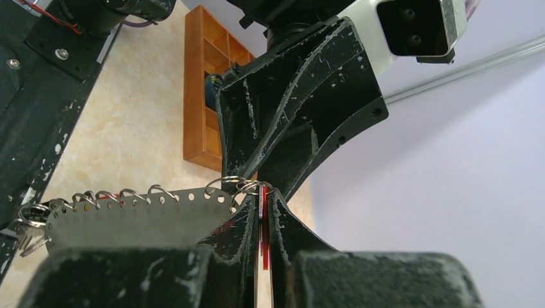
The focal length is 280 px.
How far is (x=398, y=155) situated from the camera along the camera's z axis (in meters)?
0.869

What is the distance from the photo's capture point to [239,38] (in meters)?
0.741

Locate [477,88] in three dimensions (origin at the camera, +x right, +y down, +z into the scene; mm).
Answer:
(620, -204, 833)

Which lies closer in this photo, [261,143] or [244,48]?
[261,143]

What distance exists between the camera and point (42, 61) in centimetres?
32.5

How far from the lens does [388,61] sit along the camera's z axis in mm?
198

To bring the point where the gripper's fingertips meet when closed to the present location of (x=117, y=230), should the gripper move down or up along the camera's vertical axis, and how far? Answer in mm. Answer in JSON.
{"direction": "down", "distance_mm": 28}

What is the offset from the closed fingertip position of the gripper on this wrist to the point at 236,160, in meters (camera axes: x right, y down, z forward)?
(-0.017, -0.018, 0.014)

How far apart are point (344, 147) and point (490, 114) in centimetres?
42.7

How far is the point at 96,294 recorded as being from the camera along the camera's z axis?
0.098 feet

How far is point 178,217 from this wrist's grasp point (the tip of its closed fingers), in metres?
0.056

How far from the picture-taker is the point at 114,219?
0.182 m

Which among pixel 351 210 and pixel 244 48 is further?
pixel 351 210

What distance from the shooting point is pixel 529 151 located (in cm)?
69.9

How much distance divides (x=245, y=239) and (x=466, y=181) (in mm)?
847

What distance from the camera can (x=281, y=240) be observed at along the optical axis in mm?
80

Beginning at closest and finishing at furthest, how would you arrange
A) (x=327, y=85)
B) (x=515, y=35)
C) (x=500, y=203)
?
(x=327, y=85)
(x=500, y=203)
(x=515, y=35)

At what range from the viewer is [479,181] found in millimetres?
726

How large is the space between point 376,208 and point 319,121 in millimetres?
710

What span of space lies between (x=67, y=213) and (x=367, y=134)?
0.897 metres

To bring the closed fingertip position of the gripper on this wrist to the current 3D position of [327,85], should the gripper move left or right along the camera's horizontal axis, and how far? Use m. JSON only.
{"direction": "right", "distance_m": 0.043}

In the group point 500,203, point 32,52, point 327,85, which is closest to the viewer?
point 327,85

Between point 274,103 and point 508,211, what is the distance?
769mm

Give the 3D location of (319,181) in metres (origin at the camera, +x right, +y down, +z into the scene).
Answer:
(0.161, 0.090, 0.969)

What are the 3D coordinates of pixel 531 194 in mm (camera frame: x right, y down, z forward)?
(622, 92, 660)

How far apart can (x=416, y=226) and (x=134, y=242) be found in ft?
2.502

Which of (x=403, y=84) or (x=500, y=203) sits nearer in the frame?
(x=500, y=203)
